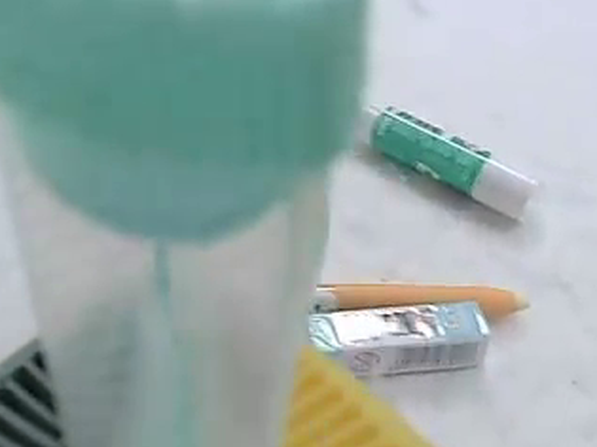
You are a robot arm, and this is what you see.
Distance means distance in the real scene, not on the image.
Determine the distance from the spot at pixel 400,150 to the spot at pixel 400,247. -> 4.6cm
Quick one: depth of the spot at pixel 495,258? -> 33.5cm
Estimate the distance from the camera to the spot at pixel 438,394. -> 29.3cm
